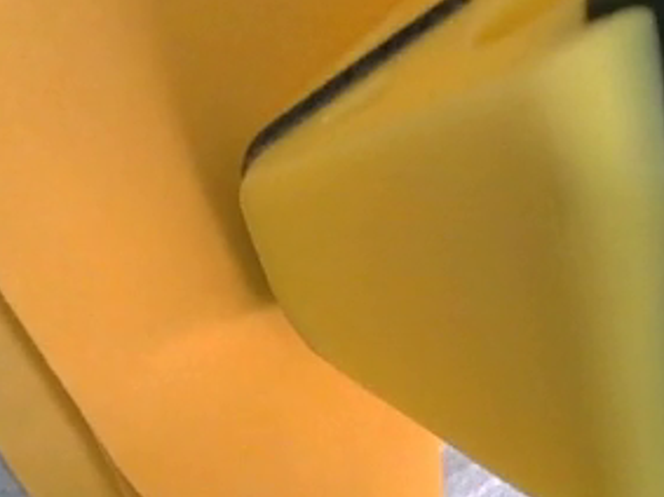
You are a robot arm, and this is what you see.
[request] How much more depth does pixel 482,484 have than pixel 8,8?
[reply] ~2.6 cm
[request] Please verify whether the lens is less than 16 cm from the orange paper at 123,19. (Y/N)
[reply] Y
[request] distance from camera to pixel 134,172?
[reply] ~7.2 cm
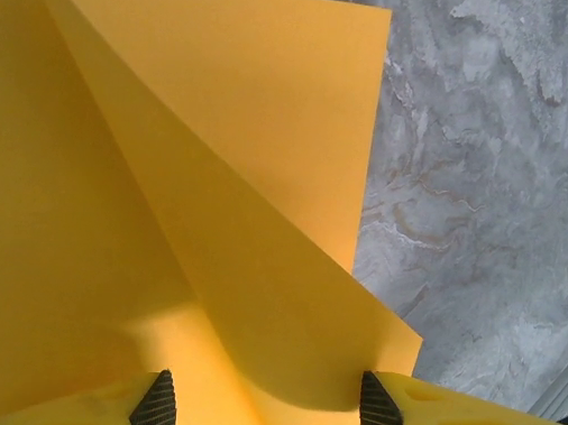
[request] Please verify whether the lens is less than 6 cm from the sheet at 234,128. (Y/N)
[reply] N
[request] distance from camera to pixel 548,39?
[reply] ~19.2 cm
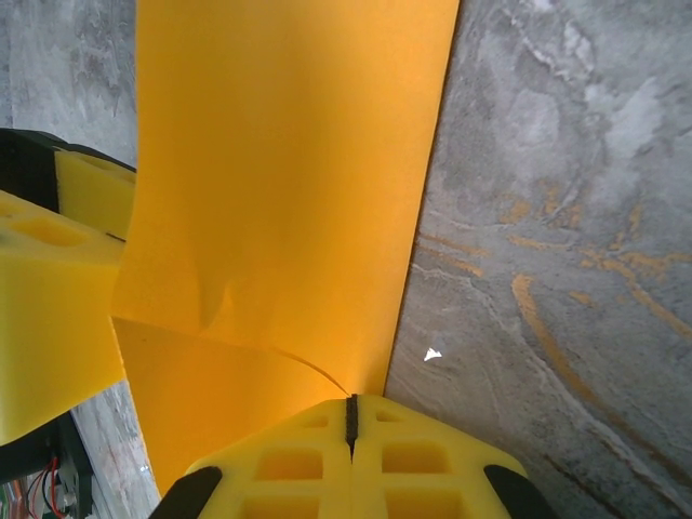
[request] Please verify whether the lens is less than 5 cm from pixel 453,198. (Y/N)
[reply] N
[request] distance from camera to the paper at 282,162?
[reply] ~10.1 cm
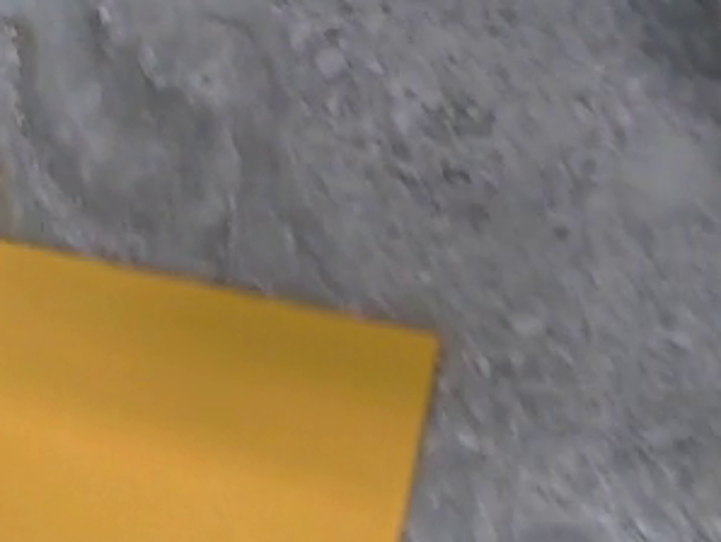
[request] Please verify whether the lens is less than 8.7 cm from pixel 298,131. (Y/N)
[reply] N
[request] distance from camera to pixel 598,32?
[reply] ~12.9 cm
